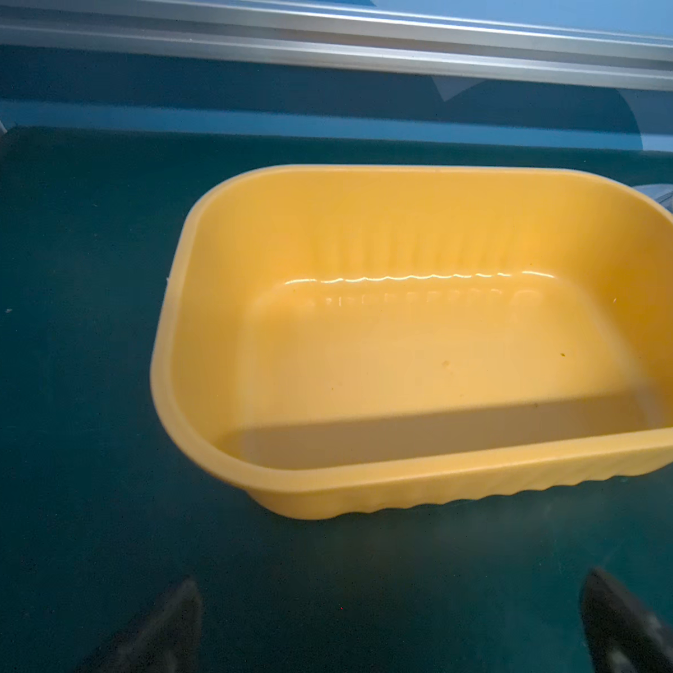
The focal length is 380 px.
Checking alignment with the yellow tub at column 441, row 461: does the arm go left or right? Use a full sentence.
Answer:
In the photo, the yellow tub at column 441, row 461 is found to the right of the gripper.
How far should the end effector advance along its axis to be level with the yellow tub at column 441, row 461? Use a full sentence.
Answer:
Moving straight along its axis, the tool tip reaches the level of the yellow tub at column 441, row 461 after 2.4 centimeters.
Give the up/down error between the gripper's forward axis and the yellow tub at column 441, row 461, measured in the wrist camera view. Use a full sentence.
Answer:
The gripper-frame vertical offset from the gripper line to the yellow tub at column 441, row 461 comes out to 1.6 centimeters up.
